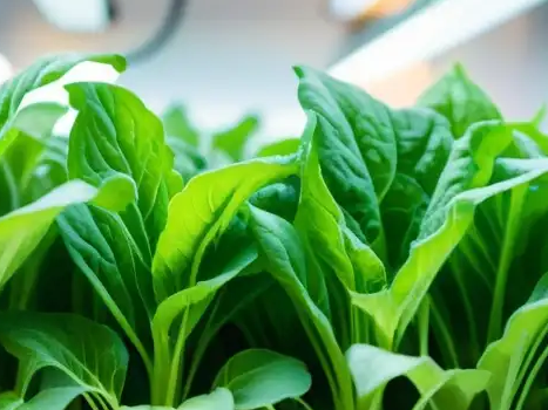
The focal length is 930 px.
[INFO] Distance (the bok choy plant @ (371, 309), the green leaf @ (448, 221)): 4 centimeters.
[INFO] closer one (the surface at (56, 286), the bok choy plant @ (371, 309)): The bok choy plant @ (371, 309).
[INFO] distance from camera to the surface at (508, 216): 35 centimeters.
[INFO] lens-to-green leaf @ (448, 221) distance: 30 centimeters.
[INFO] the surface at (400, 196) distance from viewpoint: 36 centimeters.
[INFO] range to the surface at (282, 33): 107 centimeters.
